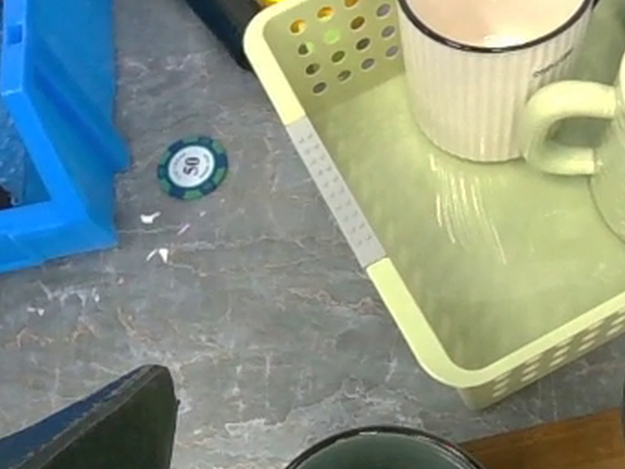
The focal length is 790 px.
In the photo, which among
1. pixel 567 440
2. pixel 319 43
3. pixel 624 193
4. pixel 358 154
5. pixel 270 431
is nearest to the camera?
pixel 567 440

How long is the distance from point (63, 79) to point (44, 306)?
0.123 meters

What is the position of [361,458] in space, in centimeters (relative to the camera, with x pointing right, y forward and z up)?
(1.8, 27.8, -8.0)

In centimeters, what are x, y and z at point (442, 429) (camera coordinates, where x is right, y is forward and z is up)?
(6.2, 36.6, -9.2)

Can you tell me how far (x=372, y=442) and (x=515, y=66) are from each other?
174 millimetres

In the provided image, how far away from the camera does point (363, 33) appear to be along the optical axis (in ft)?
1.369

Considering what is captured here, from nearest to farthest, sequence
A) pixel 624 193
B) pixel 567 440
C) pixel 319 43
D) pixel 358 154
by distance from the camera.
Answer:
pixel 567 440 < pixel 624 193 < pixel 319 43 < pixel 358 154

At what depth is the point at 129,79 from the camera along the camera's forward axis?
499mm

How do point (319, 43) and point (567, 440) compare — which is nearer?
point (567, 440)

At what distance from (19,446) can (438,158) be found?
34.3 centimetres

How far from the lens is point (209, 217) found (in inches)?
17.49

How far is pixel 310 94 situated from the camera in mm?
436

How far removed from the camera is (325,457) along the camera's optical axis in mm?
263

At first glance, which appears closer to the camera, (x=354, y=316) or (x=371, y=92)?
(x=354, y=316)

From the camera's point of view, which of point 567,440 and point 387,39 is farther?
point 387,39

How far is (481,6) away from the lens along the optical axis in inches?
14.30

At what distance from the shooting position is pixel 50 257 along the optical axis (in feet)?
1.393

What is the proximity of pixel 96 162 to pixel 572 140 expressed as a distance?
248mm

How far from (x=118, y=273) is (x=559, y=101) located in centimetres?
24.7

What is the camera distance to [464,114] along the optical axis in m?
0.376

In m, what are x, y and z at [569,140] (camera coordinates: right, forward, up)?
(0.133, 0.399, 0.049)

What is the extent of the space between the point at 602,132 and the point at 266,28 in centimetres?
17.3

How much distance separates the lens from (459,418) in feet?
1.201
